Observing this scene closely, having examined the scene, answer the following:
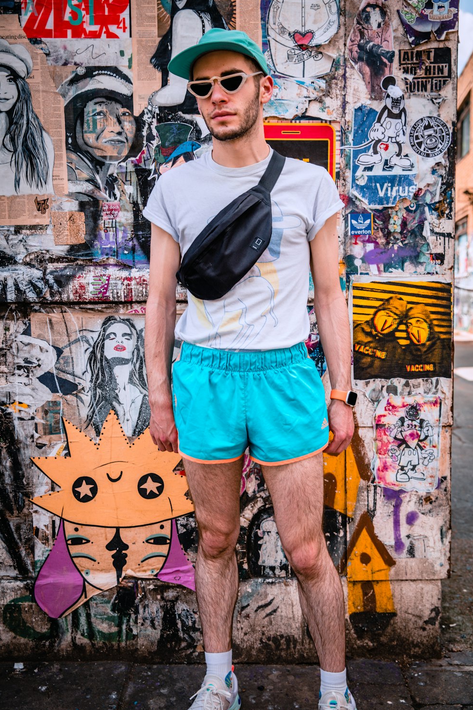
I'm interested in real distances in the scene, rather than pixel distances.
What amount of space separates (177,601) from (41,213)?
1.79 m

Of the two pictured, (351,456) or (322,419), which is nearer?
(322,419)

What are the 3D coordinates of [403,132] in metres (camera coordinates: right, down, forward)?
(0.69, -0.92, 2.30)

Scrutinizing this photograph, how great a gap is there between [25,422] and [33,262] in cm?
71

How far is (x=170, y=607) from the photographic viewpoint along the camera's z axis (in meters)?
2.47

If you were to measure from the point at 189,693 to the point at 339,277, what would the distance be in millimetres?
1768

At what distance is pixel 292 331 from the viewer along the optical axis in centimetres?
184

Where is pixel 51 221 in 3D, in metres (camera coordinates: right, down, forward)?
(-0.79, -0.57, 2.40)

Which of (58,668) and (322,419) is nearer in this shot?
(322,419)

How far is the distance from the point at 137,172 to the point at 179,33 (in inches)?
22.9

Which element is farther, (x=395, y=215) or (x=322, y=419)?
(x=395, y=215)

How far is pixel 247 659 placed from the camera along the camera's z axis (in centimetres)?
245

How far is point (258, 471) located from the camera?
2.46 metres

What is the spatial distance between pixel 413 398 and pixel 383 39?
4.90ft

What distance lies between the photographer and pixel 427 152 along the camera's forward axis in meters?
2.32

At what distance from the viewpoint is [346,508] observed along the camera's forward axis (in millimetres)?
2445

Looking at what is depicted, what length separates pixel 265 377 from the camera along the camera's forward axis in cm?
180

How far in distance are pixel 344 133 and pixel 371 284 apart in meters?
0.64

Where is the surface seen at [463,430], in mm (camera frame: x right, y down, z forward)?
(2384, 795, 5856)

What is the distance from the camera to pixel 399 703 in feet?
7.01

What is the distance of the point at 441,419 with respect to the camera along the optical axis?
2.42 m
